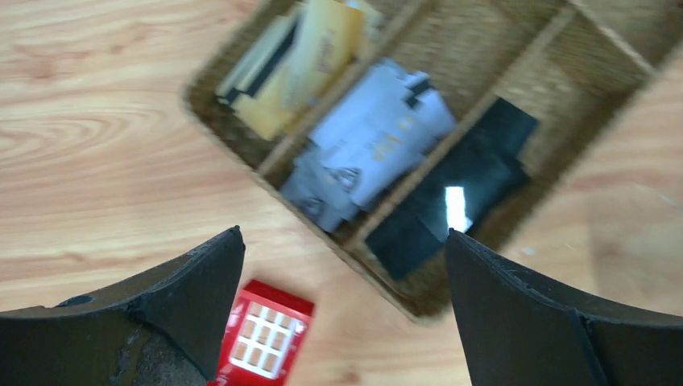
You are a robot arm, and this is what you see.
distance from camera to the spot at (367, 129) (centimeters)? 28.8
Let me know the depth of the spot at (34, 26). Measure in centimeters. 30.3
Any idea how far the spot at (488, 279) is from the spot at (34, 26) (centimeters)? 41.3
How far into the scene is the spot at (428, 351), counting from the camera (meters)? 0.315
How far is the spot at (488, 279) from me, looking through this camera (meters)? 0.104
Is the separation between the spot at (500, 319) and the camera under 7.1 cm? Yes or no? no
